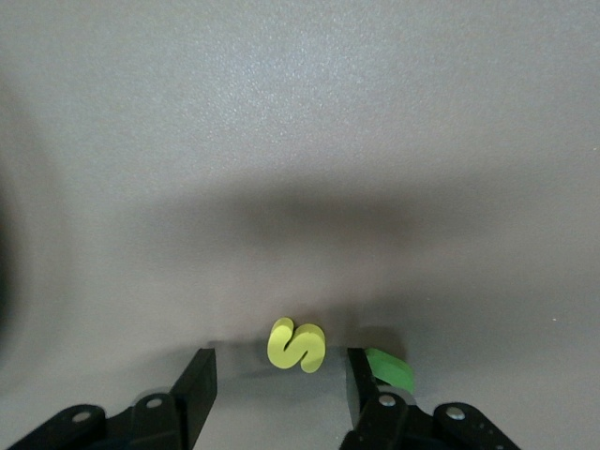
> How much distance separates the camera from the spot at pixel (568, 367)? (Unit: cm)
About 15.7 cm from the camera.
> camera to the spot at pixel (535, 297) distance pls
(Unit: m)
It's 0.150 m away.
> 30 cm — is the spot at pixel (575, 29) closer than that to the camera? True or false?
true
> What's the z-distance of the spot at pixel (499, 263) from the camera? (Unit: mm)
Its depth is about 148 mm.
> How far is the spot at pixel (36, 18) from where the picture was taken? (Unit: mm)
132 mm.
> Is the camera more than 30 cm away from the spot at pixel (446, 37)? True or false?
false
